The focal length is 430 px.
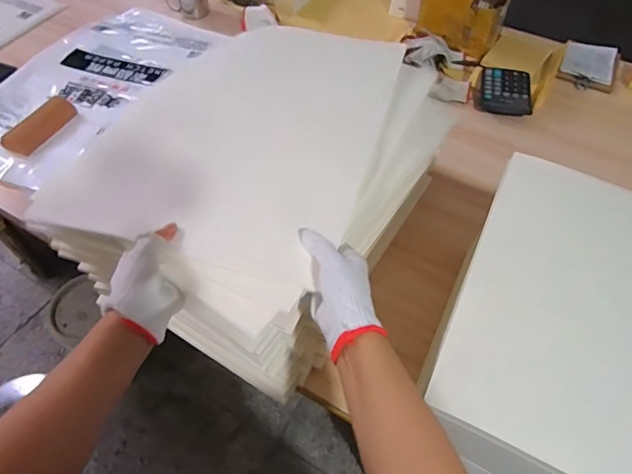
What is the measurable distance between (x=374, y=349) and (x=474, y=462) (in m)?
0.750

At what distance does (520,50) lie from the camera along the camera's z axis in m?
1.135

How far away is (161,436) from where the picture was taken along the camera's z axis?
1.311 meters

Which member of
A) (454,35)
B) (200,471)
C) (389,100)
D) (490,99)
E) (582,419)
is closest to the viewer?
(389,100)

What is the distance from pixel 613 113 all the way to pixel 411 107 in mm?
580

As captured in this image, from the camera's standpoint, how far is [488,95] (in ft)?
3.334

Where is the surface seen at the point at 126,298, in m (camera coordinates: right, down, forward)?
(-0.181, 0.059, 0.414)

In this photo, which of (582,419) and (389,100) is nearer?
(389,100)

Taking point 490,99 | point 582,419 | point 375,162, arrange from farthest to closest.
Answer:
point 490,99 → point 582,419 → point 375,162

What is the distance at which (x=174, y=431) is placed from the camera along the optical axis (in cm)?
131.9

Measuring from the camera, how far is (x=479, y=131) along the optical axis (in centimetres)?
99.3

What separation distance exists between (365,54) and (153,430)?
1.227m

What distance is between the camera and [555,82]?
1.009 m

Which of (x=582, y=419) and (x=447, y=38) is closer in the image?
(x=582, y=419)

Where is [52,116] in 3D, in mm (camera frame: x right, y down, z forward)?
(-561, -257, 928)

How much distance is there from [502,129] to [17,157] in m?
1.045

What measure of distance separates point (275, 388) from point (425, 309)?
0.789 ft

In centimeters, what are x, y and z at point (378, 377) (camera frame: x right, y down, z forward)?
(5.5, 12.2, 37.0)

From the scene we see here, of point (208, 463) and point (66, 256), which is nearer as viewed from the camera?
point (66, 256)

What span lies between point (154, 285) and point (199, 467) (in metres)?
1.064

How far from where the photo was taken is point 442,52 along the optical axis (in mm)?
1066

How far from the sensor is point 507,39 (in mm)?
1158

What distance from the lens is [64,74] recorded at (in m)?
1.038
